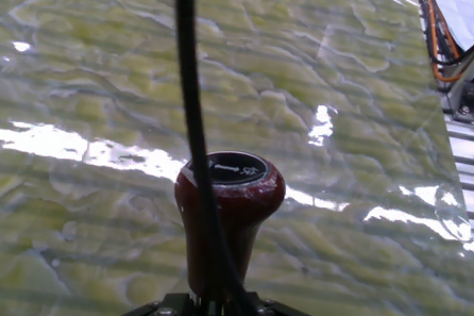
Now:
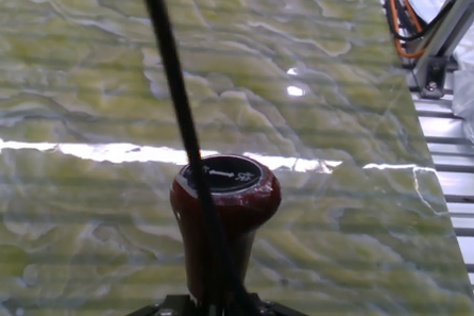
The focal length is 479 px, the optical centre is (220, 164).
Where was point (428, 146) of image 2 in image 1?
[456, 165]
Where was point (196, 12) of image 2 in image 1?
[245, 16]
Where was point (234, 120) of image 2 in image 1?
[271, 118]
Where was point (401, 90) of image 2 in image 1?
[434, 111]
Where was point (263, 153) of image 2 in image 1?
[295, 151]
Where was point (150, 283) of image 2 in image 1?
[178, 253]
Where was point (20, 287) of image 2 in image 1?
[58, 240]
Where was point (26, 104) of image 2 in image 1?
[80, 80]
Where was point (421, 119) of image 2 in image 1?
[451, 140]
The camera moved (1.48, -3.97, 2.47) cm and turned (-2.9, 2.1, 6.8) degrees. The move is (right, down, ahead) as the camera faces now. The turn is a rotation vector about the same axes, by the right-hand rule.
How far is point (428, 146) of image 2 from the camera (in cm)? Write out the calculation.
Match in image 1: (456, 165)
Lens distortion: small
With the camera's turn undone = (456, 165) rotated by (2.9, -2.1, -6.8) degrees = (432, 114)
Shift in y = 114 − 146 = -32 px
Pixels from centre = 114 − 164 = -50 px
Depth = (focal length × move down − pixels from centre × move ahead) ÷ shift = (479 × (-3.97) − (-50) × 2.47) ÷ (-32) = (-1901.63 − (-123.5)) ÷ (-32) = -1778.13 ÷ (-32) = 55.6 cm
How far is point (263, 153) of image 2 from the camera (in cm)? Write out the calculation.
Match in image 1: (295, 151)
Lens distortion: small
With the camera's turn undone = (295, 151) rotated by (2.9, -2.1, -6.8) degrees = (274, 119)
Shift in y = 119 − 153 = -34 px
Pixels from centre = 119 − 164 = -45 px
Depth = (focal length × move down − pixels from centre × move ahead) ÷ shift = (479 × (-3.97) − (-45) × 2.47) ÷ (-34) = (-1901.63 − (-111.15)) ÷ (-34) = -1790.48 ÷ (-34) = 52.7 cm
